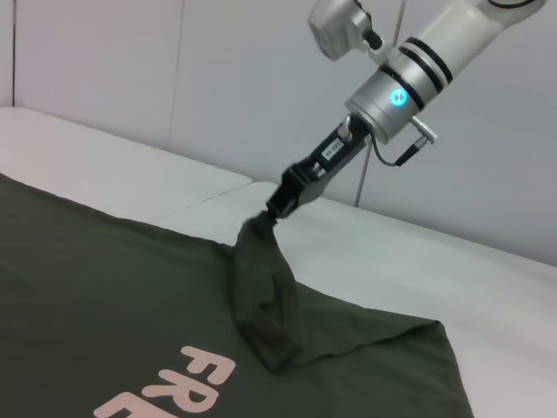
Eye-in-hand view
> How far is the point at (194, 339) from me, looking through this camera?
43.3 cm
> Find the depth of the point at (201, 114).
93.0 cm
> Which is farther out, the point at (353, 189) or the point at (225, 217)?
the point at (353, 189)
